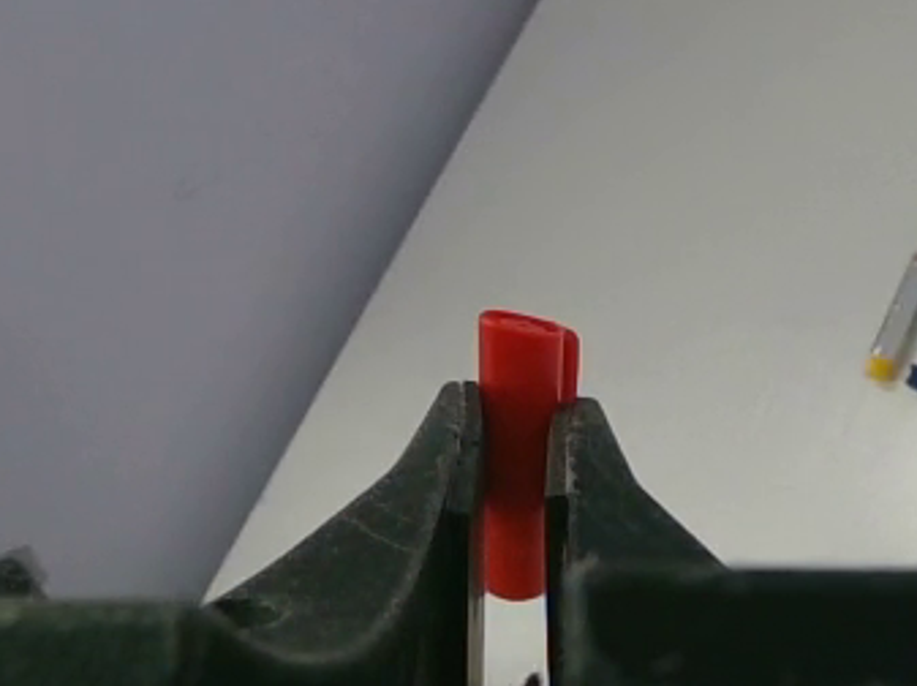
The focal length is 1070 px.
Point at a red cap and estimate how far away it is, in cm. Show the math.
Position in the image: (526, 355)
Opposite edges: (518, 600), (530, 317)
Span in pixels = √((530 - 518)² + (600 - 317)²) = 283 px
Actual span ≈ 3.9 cm
Depth = focal length · actual span / span in pixels = 1070 · 3.9 / 283 = 14.7 cm
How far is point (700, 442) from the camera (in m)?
0.483
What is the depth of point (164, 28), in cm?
75.4
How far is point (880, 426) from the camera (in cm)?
41.9
